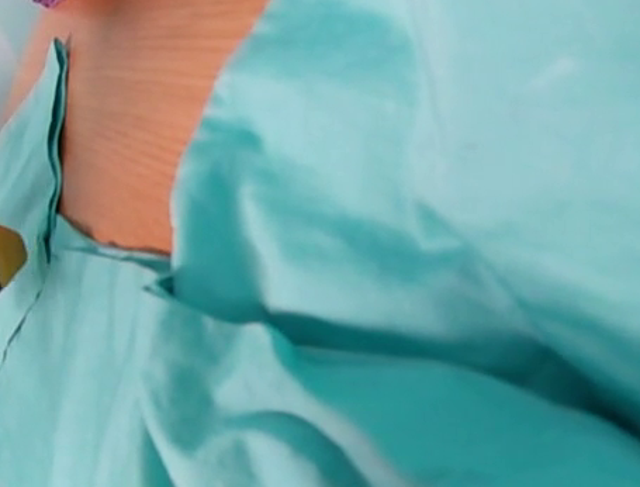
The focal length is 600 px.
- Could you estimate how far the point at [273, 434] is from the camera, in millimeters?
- Its depth is about 129 millimeters.
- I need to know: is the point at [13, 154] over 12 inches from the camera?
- yes
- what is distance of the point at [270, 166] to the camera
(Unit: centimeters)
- It's 15.8 centimeters away.
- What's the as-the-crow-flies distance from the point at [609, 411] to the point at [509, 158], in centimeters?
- Looks like 5.0 centimeters.
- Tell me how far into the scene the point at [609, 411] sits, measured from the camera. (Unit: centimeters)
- About 8.8 centimeters from the camera.
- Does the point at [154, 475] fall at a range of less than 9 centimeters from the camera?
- no
